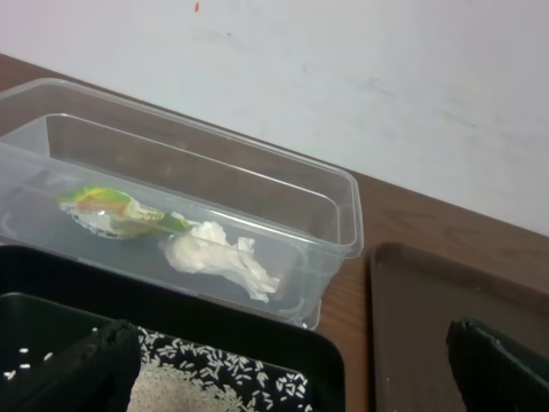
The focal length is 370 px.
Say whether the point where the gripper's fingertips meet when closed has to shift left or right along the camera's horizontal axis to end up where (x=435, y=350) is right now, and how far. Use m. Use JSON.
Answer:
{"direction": "right", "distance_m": 0.151}

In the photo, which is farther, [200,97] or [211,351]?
[200,97]

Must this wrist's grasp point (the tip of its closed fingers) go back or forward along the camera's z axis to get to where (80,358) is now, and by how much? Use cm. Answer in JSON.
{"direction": "back", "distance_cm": 1.7}

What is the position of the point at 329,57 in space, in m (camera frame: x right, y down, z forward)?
(0.083, -0.220, 0.548)

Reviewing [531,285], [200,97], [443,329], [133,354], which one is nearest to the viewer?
[133,354]

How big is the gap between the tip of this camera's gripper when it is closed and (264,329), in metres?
0.196

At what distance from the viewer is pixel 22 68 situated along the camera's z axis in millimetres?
582

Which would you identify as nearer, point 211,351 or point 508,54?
point 211,351

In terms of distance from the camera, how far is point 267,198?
412mm

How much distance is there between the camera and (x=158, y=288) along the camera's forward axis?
0.276 meters

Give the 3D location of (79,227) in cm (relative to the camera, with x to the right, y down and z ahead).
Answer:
(-15.7, 1.7, 30.7)

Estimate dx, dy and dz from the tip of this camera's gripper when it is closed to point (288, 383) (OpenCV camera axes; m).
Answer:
(0.007, 0.102, 0.187)

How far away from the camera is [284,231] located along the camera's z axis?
0.275 m

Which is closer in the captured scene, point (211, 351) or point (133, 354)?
point (133, 354)

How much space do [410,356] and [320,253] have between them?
148mm

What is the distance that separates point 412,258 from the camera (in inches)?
17.55

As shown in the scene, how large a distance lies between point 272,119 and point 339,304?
344 millimetres

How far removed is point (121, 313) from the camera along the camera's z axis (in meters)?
0.286

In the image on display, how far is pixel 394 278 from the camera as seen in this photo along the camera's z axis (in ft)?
1.368

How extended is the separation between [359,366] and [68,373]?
28.7 centimetres

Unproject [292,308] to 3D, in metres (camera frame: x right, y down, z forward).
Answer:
(0.016, 0.090, 0.325)

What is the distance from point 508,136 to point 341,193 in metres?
0.376

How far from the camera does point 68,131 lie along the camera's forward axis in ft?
1.255

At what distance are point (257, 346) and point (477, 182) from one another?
1.672 ft

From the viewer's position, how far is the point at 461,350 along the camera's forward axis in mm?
85

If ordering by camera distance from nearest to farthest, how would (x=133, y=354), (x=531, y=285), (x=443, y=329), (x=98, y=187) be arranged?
1. (x=133, y=354)
2. (x=98, y=187)
3. (x=443, y=329)
4. (x=531, y=285)

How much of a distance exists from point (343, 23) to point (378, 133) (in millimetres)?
174
